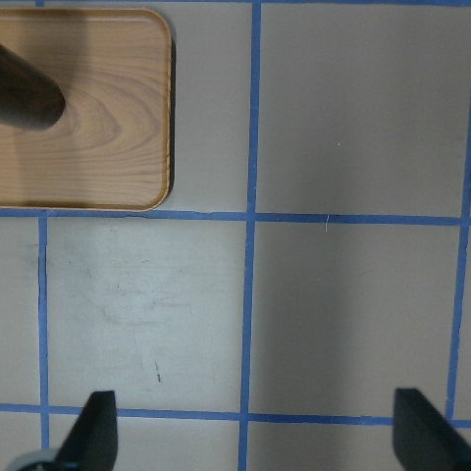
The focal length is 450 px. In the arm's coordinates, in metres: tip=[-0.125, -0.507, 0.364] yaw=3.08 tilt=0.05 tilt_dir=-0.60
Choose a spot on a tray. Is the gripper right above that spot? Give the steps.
Tray: pixel (103, 157)
Where the gripper would land: (240, 260)
Error right in the picture ≈ -0.155 m
Error up in the picture ≈ 0.120 m
Picture right, in the arm's axes = (cos(yaw), sin(yaw)) = (cos(3.08), sin(3.08)) = (-0.998, 0.062)
Picture up, in the arm's axes = (-sin(yaw), cos(yaw)) = (-0.062, -0.998)
Move = error right × picture right + error up × picture up = -0.155 × (-0.998, 0.062) + 0.120 × (-0.062, -0.998) = (0.147, -0.129) m
Target = tip + move = (-0.125, -0.507) + (0.147, -0.129) = (0.022, -0.636) m
Length of the move = √(0.147² + (-0.129)²) = 0.196 m
Lined up (within 0.02 m)? 0.196 ≥ 0.02, so no
